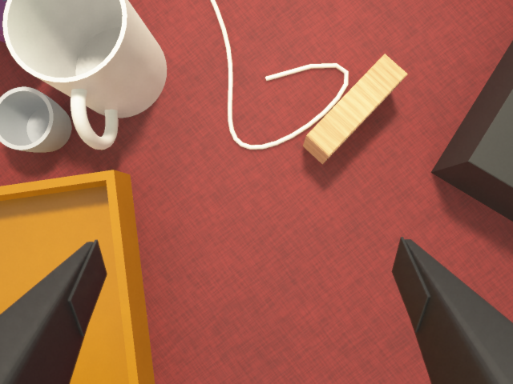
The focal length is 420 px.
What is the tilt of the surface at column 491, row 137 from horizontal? 0 deg
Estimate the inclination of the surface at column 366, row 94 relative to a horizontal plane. 0 deg
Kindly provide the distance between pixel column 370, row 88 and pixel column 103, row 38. 0.237 m
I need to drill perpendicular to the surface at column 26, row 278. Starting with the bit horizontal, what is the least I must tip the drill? 90 deg
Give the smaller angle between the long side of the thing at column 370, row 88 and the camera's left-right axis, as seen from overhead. 46 deg
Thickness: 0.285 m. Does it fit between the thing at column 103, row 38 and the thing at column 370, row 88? no
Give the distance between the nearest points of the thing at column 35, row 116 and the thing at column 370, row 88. 0.201 m
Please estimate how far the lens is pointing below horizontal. 85 deg
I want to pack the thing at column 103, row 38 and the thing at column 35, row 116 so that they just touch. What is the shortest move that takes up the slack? 0.014 m
